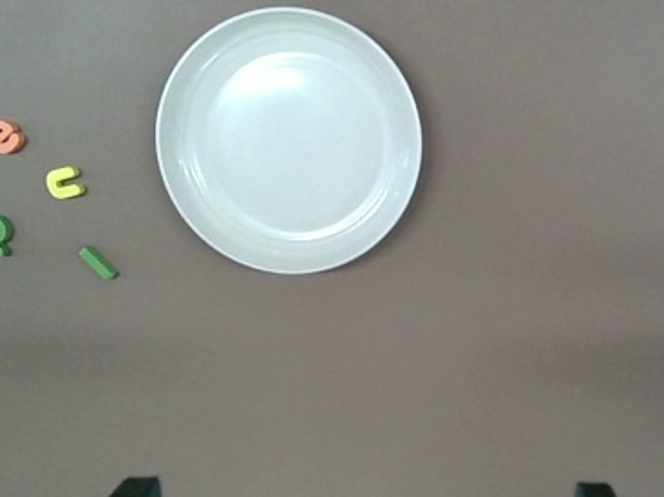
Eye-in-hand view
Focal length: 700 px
Question: Can you tell me whether the spot at pixel (628, 103) or the spot at pixel (33, 239) is closer to the camera?
Answer: The spot at pixel (628, 103)

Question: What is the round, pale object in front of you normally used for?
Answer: It is normally used for serving or holding food.

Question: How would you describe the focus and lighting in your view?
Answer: The view is slightly soft and grainy, with fairly even light and a bright glare on the plate.

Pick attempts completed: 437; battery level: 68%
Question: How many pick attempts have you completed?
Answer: 437 pick attempts

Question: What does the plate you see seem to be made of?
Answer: It seems to be made of a glossy material such as ceramic or smooth plastic.

